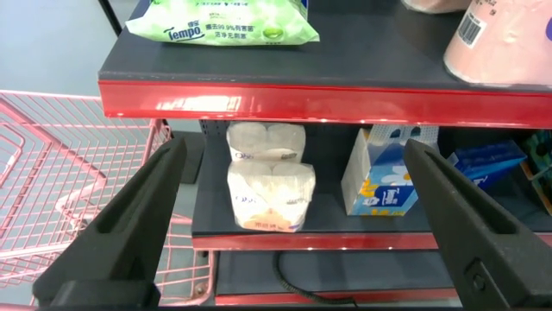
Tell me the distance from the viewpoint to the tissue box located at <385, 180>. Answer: 54.9 centimeters.
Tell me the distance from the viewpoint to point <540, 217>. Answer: 68.7 centimeters.
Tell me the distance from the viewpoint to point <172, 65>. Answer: 31.1 centimeters.
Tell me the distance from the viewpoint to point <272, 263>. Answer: 103.8 centimeters.
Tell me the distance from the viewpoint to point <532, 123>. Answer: 32.6 centimeters.
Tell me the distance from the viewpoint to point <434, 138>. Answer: 51.8 centimeters.
